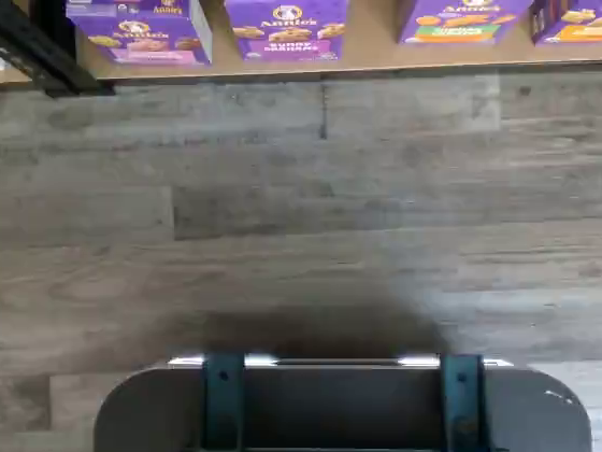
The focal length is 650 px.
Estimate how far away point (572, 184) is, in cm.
98.1
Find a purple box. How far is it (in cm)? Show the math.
Position in the image: (168, 32)
Edge pixels: (84, 32), (211, 32)
Size in the image = 211 - 84 = 127 px
Physical size ~ 16.5 cm
Depth = focal length * physical size / size in the image = 650 * 16.5 / 127 = 84.4 cm
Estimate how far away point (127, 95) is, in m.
0.999
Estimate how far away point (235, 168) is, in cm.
99.2
